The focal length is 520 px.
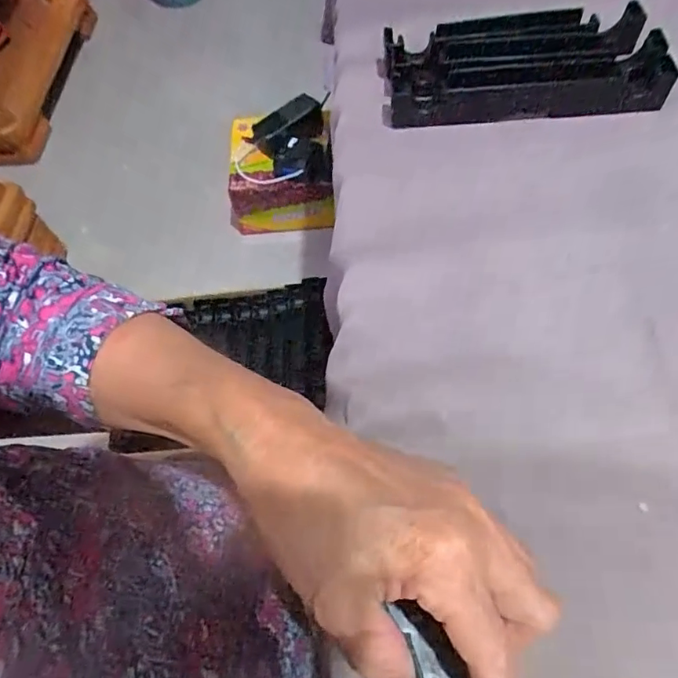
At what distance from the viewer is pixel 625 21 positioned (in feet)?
1.294

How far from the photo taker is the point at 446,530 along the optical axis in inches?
6.97

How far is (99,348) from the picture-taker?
25.2cm

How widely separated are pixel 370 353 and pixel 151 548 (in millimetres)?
167

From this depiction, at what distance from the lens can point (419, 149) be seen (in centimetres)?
39.0

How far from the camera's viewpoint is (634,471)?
0.255m

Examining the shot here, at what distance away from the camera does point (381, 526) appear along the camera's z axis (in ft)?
0.590

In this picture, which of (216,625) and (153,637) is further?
(216,625)

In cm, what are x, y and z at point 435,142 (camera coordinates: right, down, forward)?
(7.2, -14.6, 38.8)

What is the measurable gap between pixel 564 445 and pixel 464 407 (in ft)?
0.177

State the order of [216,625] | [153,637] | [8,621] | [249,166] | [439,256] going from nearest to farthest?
[8,621] < [153,637] < [216,625] < [439,256] < [249,166]

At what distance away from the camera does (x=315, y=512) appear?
186mm

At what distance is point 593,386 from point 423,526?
158mm

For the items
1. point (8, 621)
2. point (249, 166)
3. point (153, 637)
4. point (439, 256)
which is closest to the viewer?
point (8, 621)

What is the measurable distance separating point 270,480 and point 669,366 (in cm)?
23.7

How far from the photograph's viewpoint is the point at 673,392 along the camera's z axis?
0.924 ft

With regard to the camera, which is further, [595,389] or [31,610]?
[595,389]

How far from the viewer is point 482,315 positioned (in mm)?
306

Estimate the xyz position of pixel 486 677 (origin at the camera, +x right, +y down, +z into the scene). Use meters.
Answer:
(0.052, 0.118, 0.180)

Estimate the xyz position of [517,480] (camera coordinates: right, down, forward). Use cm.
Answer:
(8.9, 7.0, 25.7)

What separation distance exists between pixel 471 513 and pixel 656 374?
0.171 meters

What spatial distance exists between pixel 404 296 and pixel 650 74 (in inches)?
10.13

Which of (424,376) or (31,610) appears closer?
(31,610)
